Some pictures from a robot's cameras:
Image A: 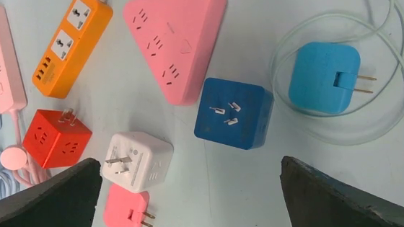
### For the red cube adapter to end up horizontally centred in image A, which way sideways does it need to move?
right

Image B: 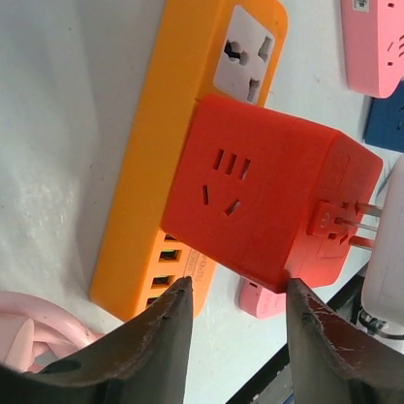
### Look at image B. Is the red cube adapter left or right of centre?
right

